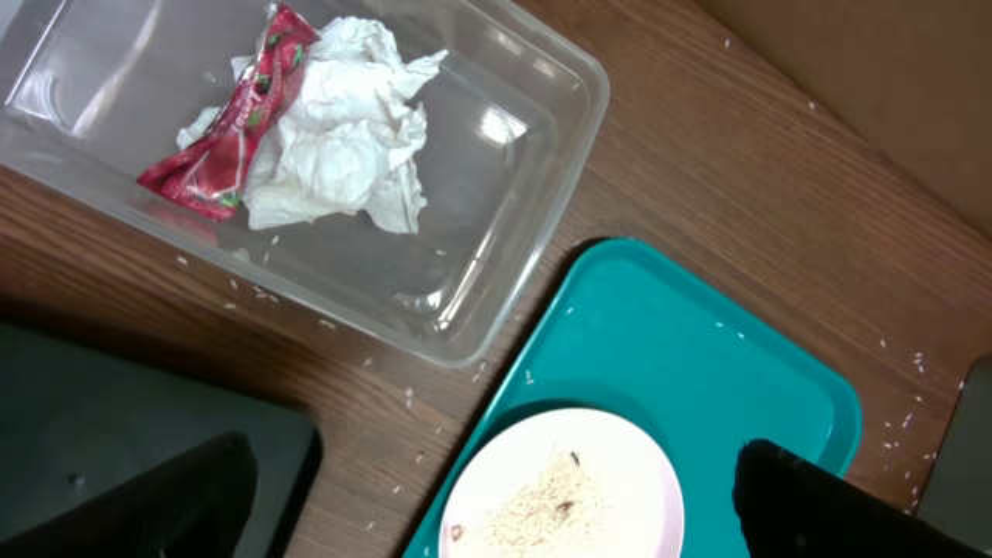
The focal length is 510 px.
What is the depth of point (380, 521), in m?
0.355
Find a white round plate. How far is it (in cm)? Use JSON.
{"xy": [617, 450], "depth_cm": 38.2}
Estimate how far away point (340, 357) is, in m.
0.346
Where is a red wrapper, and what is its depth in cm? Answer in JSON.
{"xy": [197, 179], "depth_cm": 29.2}
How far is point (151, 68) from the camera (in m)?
0.312
